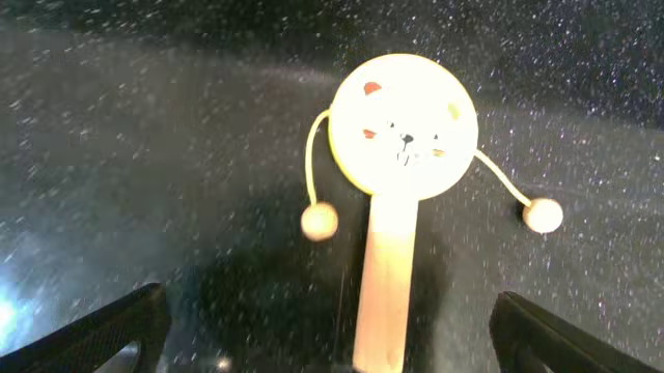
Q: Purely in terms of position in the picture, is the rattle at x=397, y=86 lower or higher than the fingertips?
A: higher
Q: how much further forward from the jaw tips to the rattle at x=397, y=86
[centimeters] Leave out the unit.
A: 4.2
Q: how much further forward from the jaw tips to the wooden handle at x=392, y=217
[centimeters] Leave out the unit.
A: 2.0
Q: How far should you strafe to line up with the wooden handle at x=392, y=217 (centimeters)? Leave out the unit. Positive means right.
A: +1.9
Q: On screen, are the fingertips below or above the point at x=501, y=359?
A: above
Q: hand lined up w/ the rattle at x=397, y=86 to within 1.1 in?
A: no
